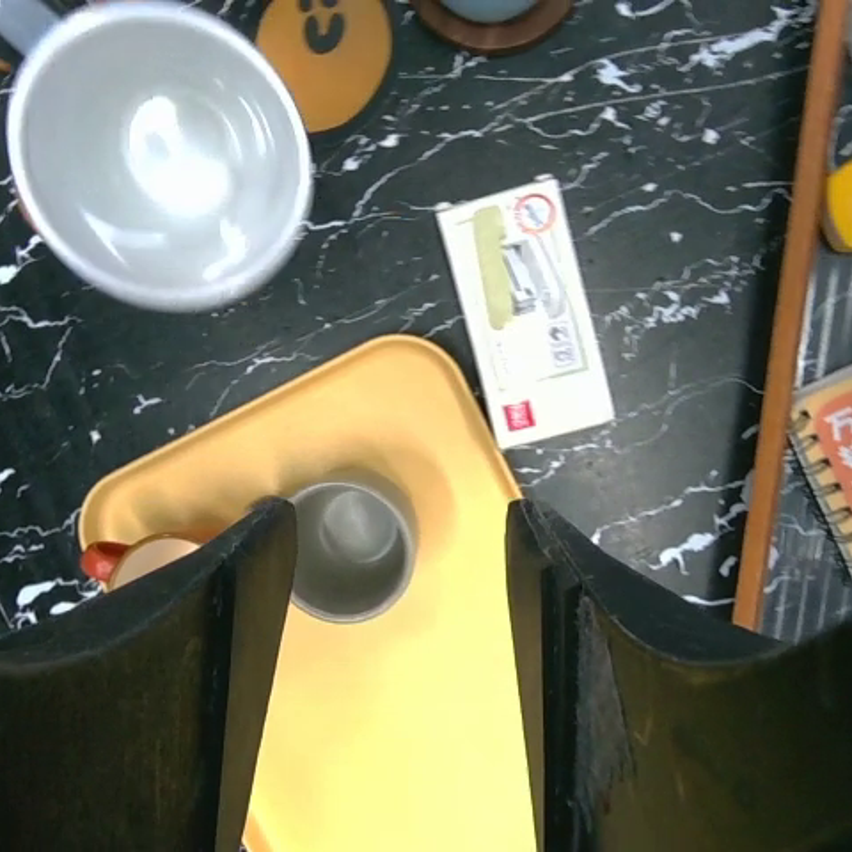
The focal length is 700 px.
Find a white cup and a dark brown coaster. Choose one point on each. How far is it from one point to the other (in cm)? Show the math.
White cup: pixel (158, 146), depth: about 17.1 cm
Dark brown coaster: pixel (510, 36), depth: about 32.3 cm
Offset across the image: about 15.4 cm
Depth offset = 32.3 - 17.1 = 15.2 cm
Distance = sqrt(offset across the image^2 + depth offset^2) = sqrt(15.4^2 + 15.2^2) = 21.6 cm
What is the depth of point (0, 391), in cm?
37.3
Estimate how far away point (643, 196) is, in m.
0.334
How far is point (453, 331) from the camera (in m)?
0.349
